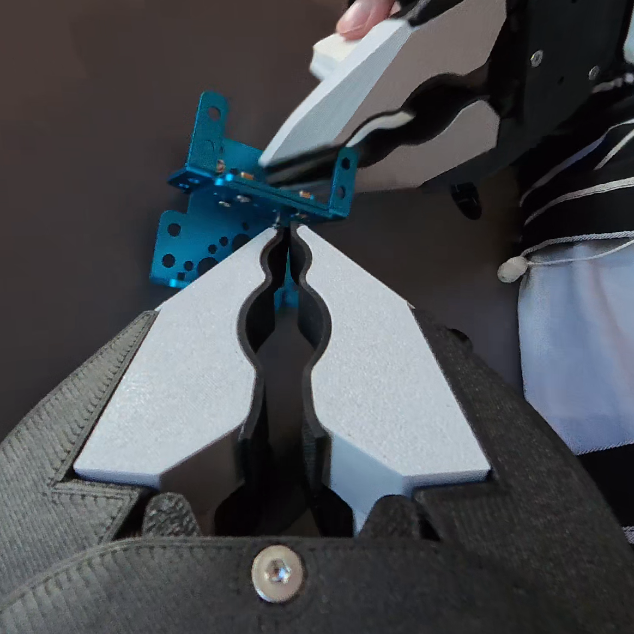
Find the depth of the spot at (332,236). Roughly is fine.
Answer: 195mm
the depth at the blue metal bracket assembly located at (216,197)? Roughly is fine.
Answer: 139mm
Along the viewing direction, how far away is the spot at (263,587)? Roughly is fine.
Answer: 55mm
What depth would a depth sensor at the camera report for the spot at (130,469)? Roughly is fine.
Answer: 66mm
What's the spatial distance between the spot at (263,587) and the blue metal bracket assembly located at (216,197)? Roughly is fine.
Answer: 113mm
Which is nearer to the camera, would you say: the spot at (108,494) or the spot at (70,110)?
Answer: The spot at (108,494)
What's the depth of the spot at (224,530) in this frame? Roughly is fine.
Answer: 132mm
